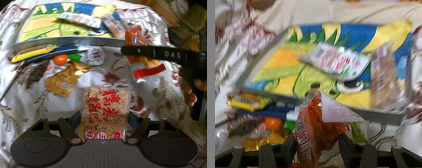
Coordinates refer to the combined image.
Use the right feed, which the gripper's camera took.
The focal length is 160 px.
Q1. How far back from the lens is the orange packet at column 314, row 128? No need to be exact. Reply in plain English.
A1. About 13 centimetres from the camera.

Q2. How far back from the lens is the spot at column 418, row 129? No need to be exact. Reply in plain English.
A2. About 17 centimetres from the camera.

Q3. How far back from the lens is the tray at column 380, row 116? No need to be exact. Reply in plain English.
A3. About 21 centimetres from the camera.

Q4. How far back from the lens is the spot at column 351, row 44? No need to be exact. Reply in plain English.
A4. About 38 centimetres from the camera.

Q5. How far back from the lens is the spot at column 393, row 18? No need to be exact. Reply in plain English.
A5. About 36 centimetres from the camera.

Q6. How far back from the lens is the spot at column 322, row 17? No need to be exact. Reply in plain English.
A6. About 45 centimetres from the camera.

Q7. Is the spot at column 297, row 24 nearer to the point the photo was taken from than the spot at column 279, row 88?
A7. nope

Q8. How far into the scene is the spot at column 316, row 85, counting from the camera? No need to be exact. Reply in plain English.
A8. It's 31 centimetres away.

